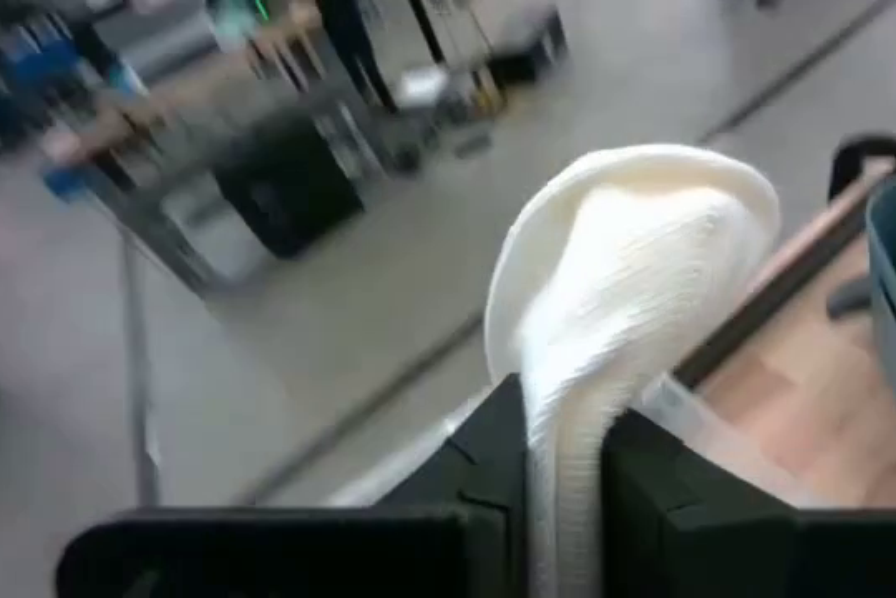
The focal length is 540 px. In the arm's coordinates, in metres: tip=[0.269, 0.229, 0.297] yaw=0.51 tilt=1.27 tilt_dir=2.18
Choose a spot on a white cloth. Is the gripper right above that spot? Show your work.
White cloth: at (629, 284)
Where the gripper would land: (548, 397)
Error right in the picture ≈ 0.021 m
Error up in the picture ≈ -0.004 m
Picture right, in the arm's axes = (cos(yaw), sin(yaw)) = (cos(0.51), sin(0.51)) = (0.873, 0.488)
Picture up, in the arm's axes = (-sin(yaw), cos(yaw)) = (-0.488, 0.873)
Move = error right × picture right + error up × picture up = 0.021 × (0.873, 0.488) + (-0.004) × (-0.488, 0.873) = (0.020, 0.007) m
Target = tip + move = (0.269, 0.229) + (0.020, 0.007) = (0.289, 0.236) m
Distance to move = √(0.020² + 0.007²) = 0.021 m
Lined up (within 0.02 m)? 0.021 ≥ 0.02, so no
